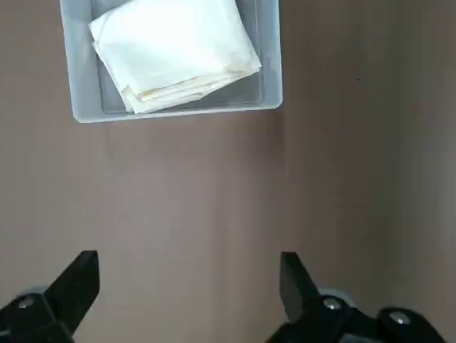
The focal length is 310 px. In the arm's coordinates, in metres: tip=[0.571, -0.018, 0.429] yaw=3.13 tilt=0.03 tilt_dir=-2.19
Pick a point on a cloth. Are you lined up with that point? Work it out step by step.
Cloth: pixel (176, 44)
Where the gripper would land: (204, 158)
Error right in the image ~ -0.047 m
Error up in the image ~ 0.199 m
Image right, in the arm's axes = (cos(yaw), sin(yaw)) = (cos(3.13), sin(3.13)) = (-1.000, 0.012)
Image up, in the arm's axes = (-sin(yaw), cos(yaw)) = (-0.012, -1.000)
Move = error right * image right + error up * image up = -0.047 * (-1.000, 0.012) + 0.199 * (-0.012, -1.000) = (0.045, -0.200) m
Goal = tip + move = (0.571, -0.018) + (0.045, -0.200) = (0.616, -0.218) m
Distance to move = sqrt(0.045**2 + (-0.200)**2) = 0.205 m
Lined up (within 0.02 m)? 0.205 >= 0.02, so no
